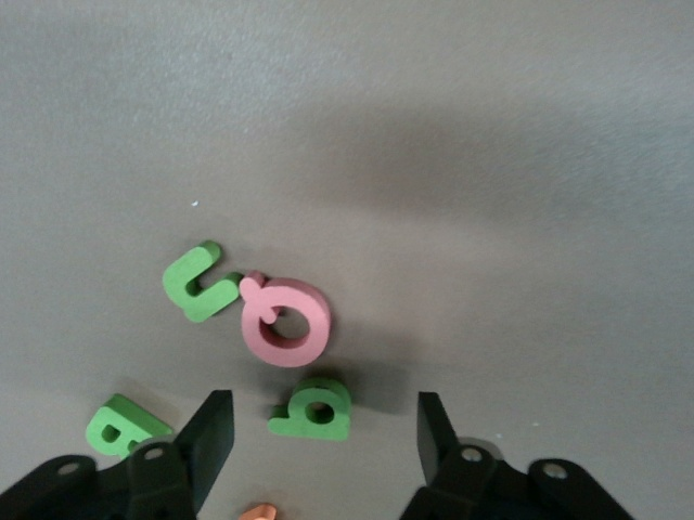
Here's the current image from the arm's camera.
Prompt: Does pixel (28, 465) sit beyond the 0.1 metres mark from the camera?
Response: yes

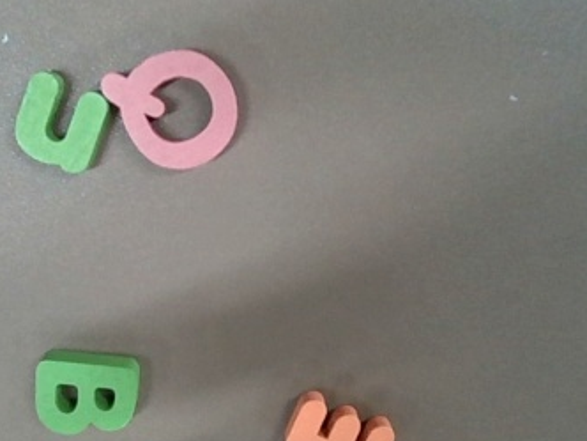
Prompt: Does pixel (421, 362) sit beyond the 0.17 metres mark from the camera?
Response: yes

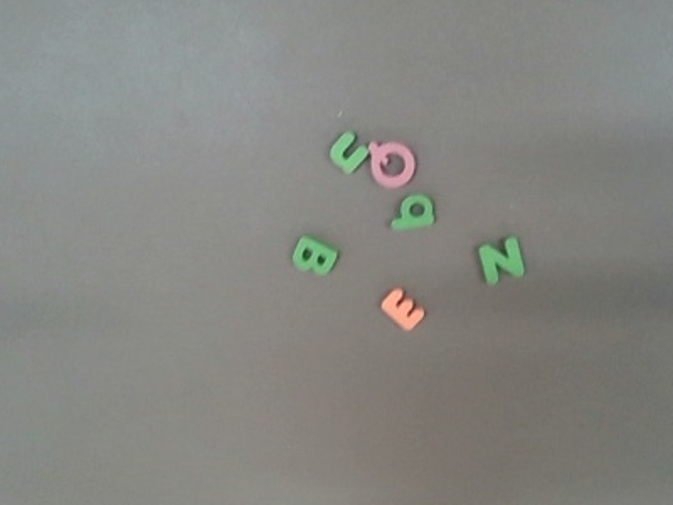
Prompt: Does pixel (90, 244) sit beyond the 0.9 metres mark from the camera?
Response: no

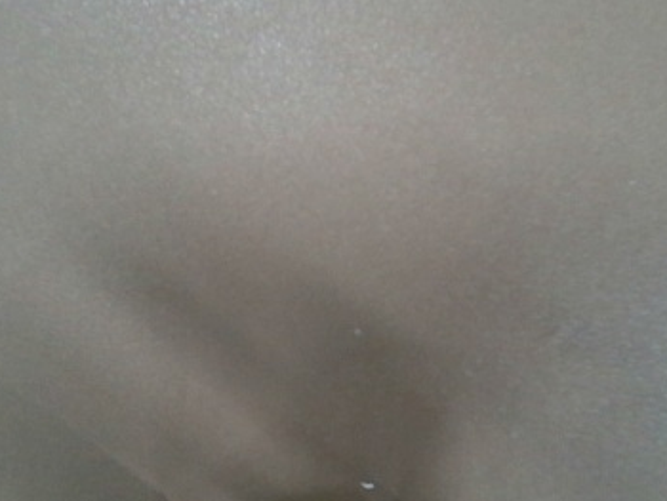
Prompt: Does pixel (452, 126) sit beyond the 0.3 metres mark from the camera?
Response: no

